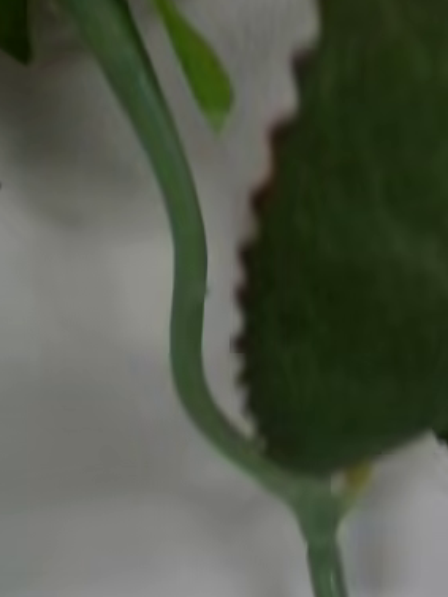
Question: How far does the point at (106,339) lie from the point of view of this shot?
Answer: About 10.8 cm

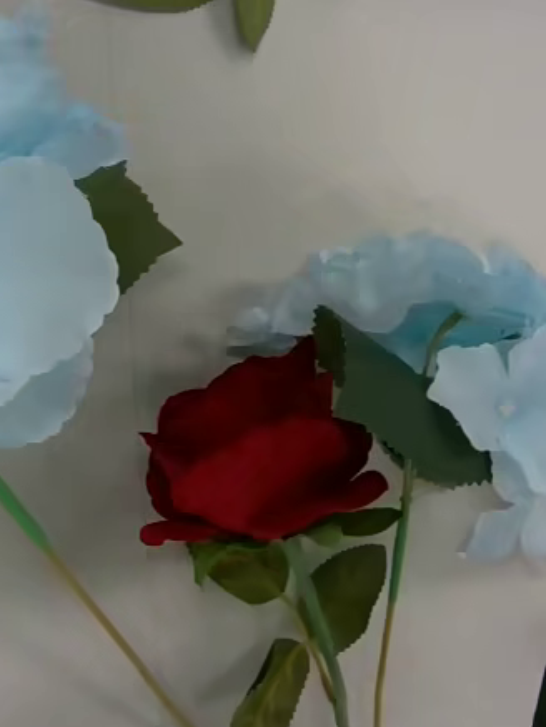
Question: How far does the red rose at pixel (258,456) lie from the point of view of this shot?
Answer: About 21.0 cm

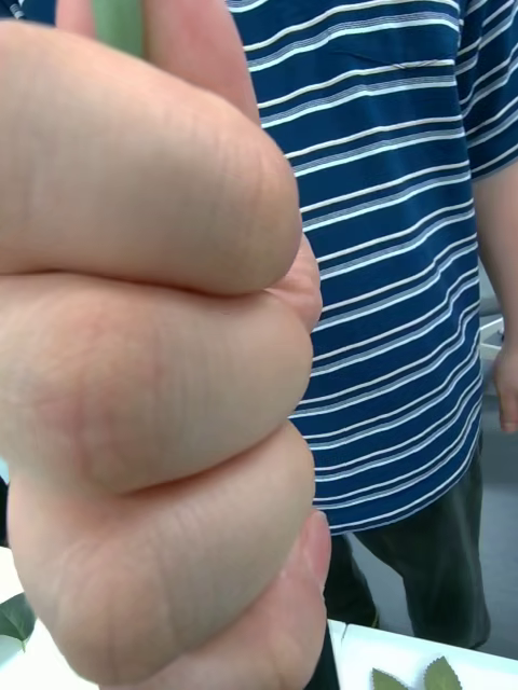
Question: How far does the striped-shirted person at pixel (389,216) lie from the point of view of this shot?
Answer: About 31.7 cm

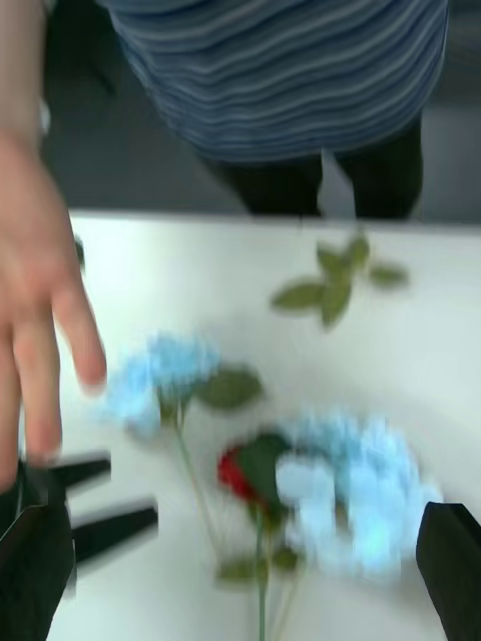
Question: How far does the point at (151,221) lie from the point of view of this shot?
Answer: About 62.4 cm

